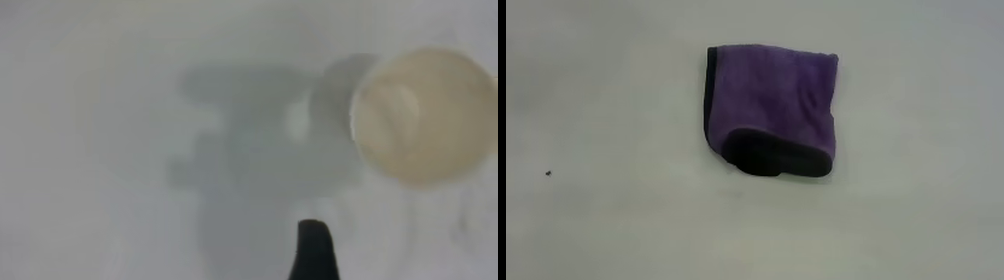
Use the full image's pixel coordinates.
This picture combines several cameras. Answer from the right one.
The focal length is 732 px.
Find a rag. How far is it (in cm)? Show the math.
Pixel: (773, 110)
Opposite edges: (704, 109), (830, 112)
Apparent size = √((830 − 704)² + (112 − 109)²) = 126 px
Real size ≈ 10.0 cm
Distance = focal length × real size / apparent size = 732 × 10.0 / 126 = 58.1 cm
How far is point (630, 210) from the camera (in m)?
0.556
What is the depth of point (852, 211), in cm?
55.0
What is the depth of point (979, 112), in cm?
59.4
